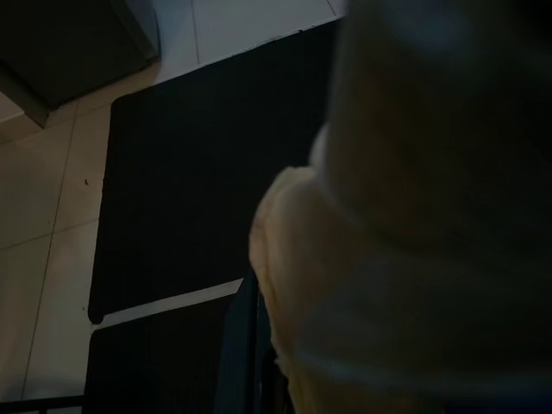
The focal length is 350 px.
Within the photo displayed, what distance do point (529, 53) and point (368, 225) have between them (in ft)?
0.174

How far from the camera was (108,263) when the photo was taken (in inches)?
36.66

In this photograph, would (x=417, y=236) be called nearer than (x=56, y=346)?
Yes

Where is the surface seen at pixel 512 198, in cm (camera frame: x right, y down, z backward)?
(5.3, -0.1, -7.8)

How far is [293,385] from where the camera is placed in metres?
0.069

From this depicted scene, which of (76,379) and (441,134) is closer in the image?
(441,134)

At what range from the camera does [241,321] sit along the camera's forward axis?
0.232 feet

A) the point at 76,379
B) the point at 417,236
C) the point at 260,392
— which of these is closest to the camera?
the point at 260,392

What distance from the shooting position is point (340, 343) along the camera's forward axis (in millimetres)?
70

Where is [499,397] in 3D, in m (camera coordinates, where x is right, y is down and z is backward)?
(0.039, 0.034, -0.060)

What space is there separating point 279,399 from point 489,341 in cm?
4.3

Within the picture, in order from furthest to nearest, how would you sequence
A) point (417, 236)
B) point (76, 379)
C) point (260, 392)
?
point (76, 379) → point (417, 236) → point (260, 392)

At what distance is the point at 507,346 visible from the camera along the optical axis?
2.62 inches

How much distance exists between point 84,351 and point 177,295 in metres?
0.264

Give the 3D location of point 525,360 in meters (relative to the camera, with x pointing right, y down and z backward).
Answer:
(0.047, 0.030, -0.065)

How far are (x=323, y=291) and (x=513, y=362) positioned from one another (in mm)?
38

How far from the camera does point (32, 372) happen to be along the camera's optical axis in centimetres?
84.6

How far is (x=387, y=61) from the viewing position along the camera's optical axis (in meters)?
0.090

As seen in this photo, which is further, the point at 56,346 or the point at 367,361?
the point at 56,346

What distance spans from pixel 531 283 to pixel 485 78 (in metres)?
0.047

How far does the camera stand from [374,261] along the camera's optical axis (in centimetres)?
7.7

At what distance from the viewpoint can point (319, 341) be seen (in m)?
0.071

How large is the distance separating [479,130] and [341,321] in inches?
2.15
